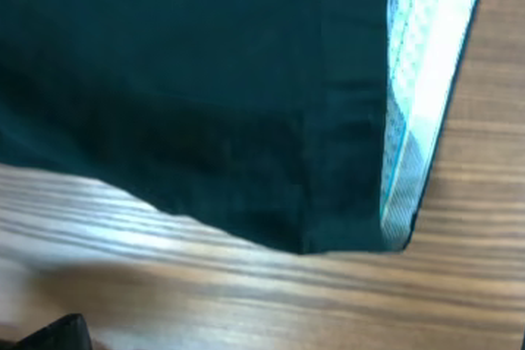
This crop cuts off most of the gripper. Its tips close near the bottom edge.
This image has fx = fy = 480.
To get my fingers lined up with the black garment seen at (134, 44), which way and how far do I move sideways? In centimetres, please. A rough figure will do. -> left 12 centimetres
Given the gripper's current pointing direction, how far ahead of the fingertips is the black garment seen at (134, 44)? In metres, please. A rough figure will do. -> 0.24 metres
